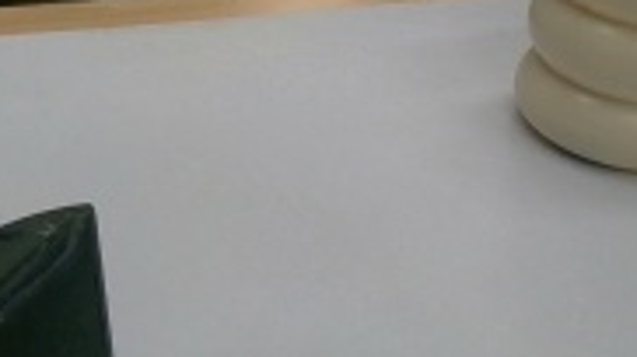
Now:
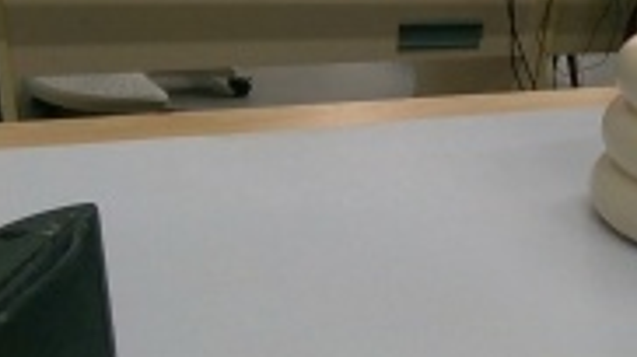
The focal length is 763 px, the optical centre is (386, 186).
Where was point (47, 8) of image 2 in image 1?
out of view
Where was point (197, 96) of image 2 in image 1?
out of view
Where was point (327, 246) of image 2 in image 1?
[207, 160]
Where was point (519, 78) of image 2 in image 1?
out of view
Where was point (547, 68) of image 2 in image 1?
out of view
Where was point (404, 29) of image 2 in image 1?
out of view
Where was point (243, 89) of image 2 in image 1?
out of view
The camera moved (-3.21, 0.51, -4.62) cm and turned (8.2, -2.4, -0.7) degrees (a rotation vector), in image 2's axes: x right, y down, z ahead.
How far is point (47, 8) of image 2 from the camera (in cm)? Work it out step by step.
Match in image 1: out of view, so can't triangulate
Depth by eye ≈ 135.0 cm
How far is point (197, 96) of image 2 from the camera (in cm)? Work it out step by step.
Match in image 1: out of view, so can't triangulate
Depth by eye ≈ 218.1 cm
